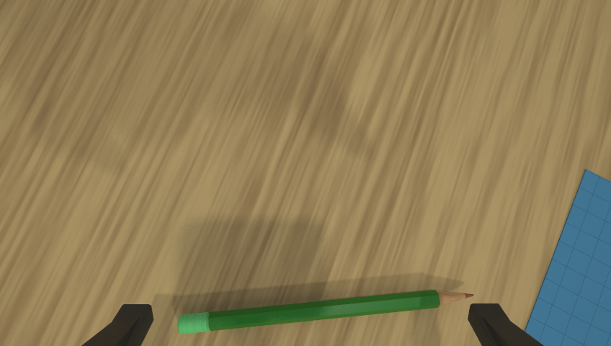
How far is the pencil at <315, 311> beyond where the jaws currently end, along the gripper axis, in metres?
0.033
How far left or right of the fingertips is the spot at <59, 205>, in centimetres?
left: 11.7
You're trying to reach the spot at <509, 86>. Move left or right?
right
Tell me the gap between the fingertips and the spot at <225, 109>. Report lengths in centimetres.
11.0
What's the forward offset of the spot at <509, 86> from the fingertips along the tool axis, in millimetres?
103
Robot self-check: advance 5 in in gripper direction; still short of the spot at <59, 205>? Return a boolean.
False
